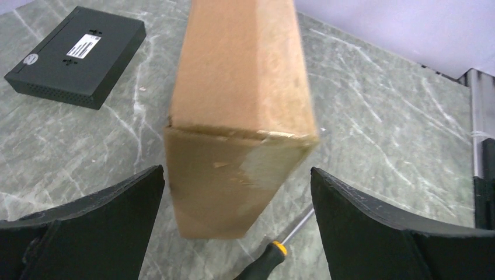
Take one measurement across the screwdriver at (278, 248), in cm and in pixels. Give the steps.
True size ~ 1.7 cm
Endpoints: (272, 242), (285, 255)
Size in pixels = sqrt((285 - 272)**2 + (255 - 242)**2) = 18 px
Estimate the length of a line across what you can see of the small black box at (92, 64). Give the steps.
True size ~ 10.5 cm
Endpoints: (47, 36), (117, 80)
Size in pixels = sqrt((117 - 47)**2 + (80 - 36)**2) = 83 px
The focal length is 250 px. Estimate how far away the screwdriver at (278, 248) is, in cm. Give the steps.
Depth = focal length * true size / size in pixels = 250 * 1.7 / 18 = 23.6 cm
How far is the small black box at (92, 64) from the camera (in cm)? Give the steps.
Depth = focal length * true size / size in pixels = 250 * 10.5 / 83 = 31.6 cm
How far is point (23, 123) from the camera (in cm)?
28.1
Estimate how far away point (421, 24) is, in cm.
47.4
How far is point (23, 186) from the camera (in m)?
0.246
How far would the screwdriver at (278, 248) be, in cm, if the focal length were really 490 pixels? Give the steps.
Depth = focal length * true size / size in pixels = 490 * 1.7 / 18 = 46.3 cm
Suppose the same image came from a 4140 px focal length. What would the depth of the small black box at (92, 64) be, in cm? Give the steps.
Depth = focal length * true size / size in pixels = 4140 * 10.5 / 83 = 523.7 cm
